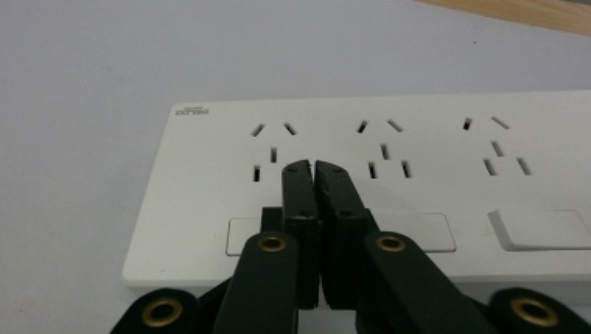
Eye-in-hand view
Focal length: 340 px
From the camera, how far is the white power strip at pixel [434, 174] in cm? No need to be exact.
13 centimeters
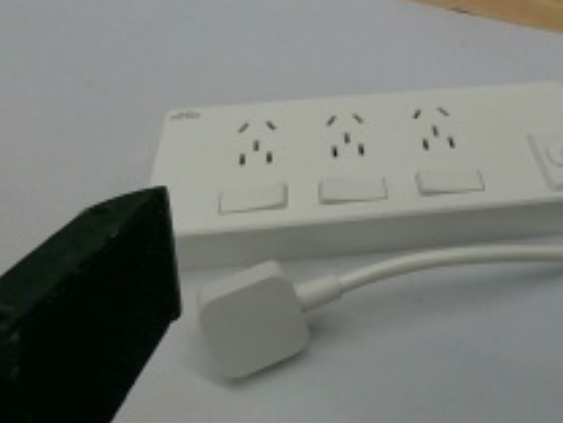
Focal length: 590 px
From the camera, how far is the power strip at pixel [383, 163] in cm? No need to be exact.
27 centimeters
